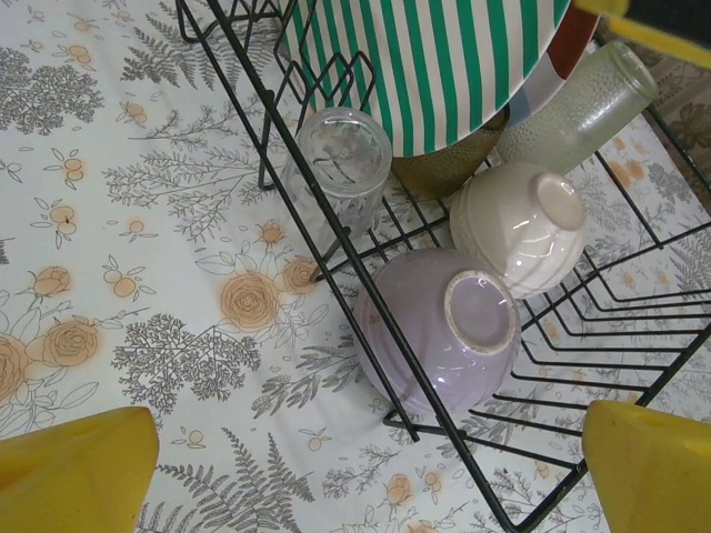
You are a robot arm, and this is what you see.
### The gripper should point straight at the striped plate at (444, 67). How far must it move in each in-plane direction? Write numbers in words.
right two inches / up three inches

### Tell me whether the lilac bowl at (444, 327) or the tumbler at (578, 111) is closer to the end effector's fingertips.
the lilac bowl

### how far sideways is the cream bowl at (517, 228) from the tool tip
Write numbers in words.
right four inches

### For this image, determine the depth of the table cover at (134, 222). Write numbers in words.
eleven inches

### Side of the table cover at (134, 222) with respect to the end effector: left or right?
left

### how far ahead of the gripper tips is the cream bowl at (517, 228) along its axis
Write numbers in words.
nine inches

